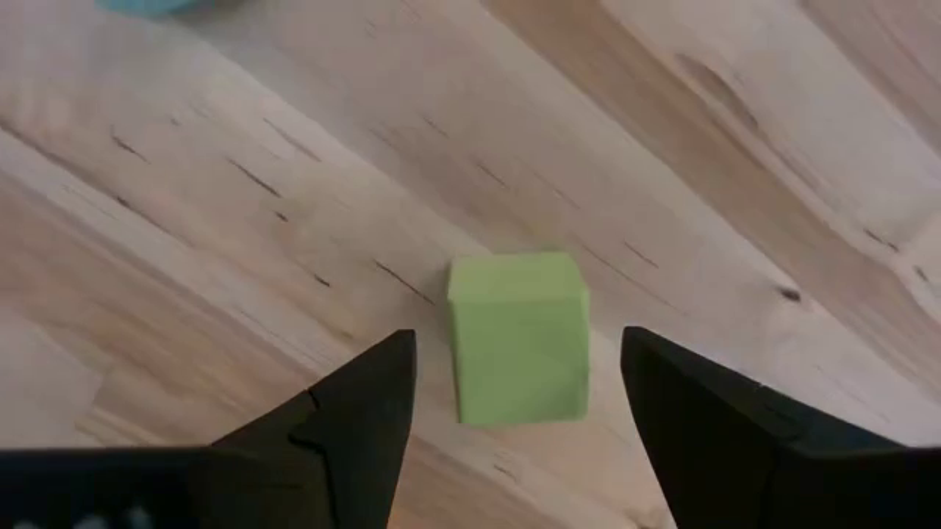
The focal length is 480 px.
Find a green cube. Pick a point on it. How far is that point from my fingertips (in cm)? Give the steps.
Where the fingertips would meet: at (526, 347), depth: about 10.9 cm
Green cube: at (516, 338), depth: about 10.0 cm
Forward = object depth - fingertip depth = 10.0 - 10.9 = -0.9 cm
Right of the fingertips: about -0.3 cm
Down from the fingertips: about -0.3 cm
Total distance = sqrt(forward^2 + right^2 + down^2) = sqrt((-0.9)^2 + (-0.3)^2 + (-0.3)^2) = 1.0 cm
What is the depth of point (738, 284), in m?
0.130
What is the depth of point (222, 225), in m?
0.121
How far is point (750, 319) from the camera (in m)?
0.134
